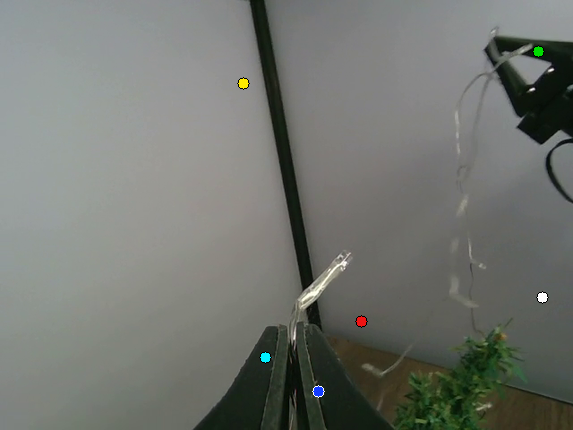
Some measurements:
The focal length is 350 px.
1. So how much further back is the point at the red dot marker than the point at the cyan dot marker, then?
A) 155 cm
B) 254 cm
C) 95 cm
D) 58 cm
C)
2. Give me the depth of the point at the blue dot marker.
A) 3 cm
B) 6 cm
B)
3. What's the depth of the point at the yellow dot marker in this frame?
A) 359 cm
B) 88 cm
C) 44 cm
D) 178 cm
B)
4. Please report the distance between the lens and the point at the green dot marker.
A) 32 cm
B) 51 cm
A)
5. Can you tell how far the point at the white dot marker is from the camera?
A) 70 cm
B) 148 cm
A)
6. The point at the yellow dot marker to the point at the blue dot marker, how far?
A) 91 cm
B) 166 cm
A)
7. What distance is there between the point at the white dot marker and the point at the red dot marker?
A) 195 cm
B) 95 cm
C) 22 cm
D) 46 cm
D)
